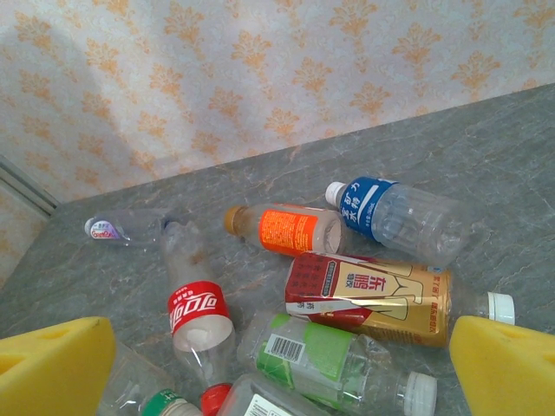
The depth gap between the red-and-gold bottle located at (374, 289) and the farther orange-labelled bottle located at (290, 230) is 8 centimetres.
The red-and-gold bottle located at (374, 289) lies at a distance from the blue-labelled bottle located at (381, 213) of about 9 centimetres.
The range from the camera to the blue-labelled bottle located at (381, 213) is 34 centimetres.
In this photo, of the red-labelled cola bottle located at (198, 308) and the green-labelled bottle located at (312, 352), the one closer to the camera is the green-labelled bottle.
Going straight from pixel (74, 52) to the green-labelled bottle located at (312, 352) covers 53 centimetres.
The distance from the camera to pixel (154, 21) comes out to 45 centimetres.
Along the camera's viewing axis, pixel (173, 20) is 45 centimetres out.
